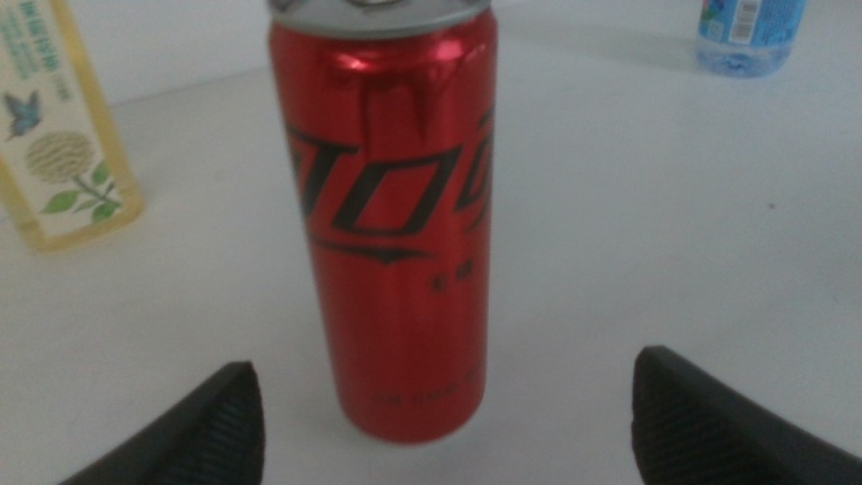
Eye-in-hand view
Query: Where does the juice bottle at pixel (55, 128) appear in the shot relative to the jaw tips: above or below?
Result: In the shot, the juice bottle at pixel (55, 128) is above the jaw tips.
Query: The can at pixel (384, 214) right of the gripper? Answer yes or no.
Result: No
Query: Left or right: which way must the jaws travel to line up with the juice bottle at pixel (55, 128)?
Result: The juice bottle at pixel (55, 128)? left.
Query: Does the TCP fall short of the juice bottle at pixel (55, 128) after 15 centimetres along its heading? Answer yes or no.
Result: Yes
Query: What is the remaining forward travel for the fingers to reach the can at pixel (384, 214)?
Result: Looks like 46 millimetres.
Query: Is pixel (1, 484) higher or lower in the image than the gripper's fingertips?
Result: In the image, pixel (1, 484) appears lower than the gripper's fingertips.
